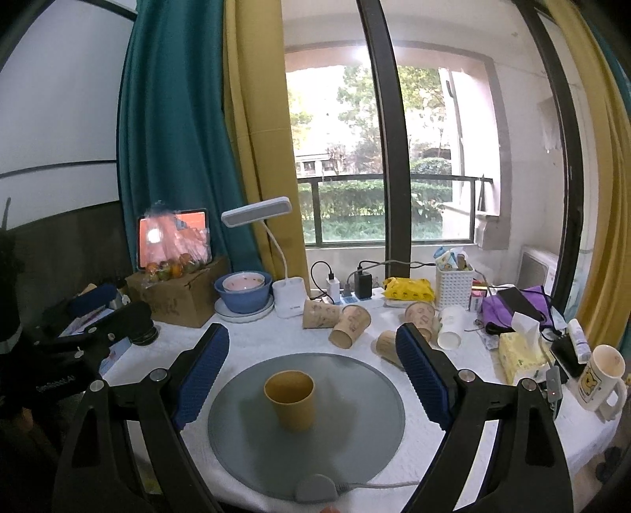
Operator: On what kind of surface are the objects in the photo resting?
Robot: They are resting on a table covered with a white cloth.
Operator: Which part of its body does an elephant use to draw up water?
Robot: An elephant uses its trunk to draw up water.
Operator: What distance is the round grey mat seen at (x=355, y=434) from the camera at, in mm? Roughly is fine.
Robot: 278 mm
Operator: Is it the case that the surface at (x=107, y=230) is closer to the camera than the surface at (x=310, y=135)?
Robot: yes
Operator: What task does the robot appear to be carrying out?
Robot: Apparently handling paper cups
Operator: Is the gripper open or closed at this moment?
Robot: It is open.
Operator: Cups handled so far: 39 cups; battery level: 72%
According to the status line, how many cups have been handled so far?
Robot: 39 cups
Operator: Please identify which of the blue bowl seen at (x=243, y=294) and the white desk lamp seen at (x=256, y=211) is nearest the camera.
Robot: the white desk lamp
